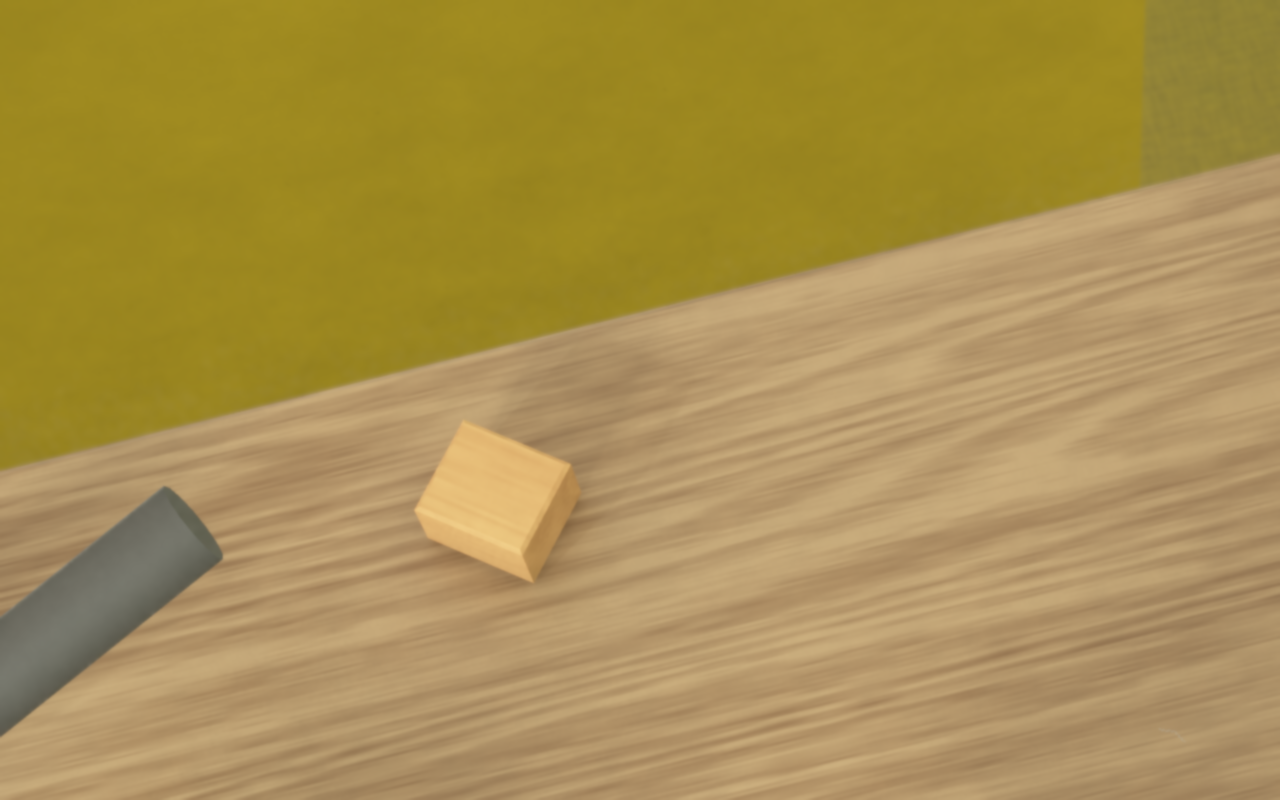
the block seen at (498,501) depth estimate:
32 inches
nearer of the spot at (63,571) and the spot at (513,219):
The spot at (63,571)
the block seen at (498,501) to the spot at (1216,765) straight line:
7 inches
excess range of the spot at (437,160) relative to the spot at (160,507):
26 inches
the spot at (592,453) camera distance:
33 inches
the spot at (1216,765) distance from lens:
31 inches
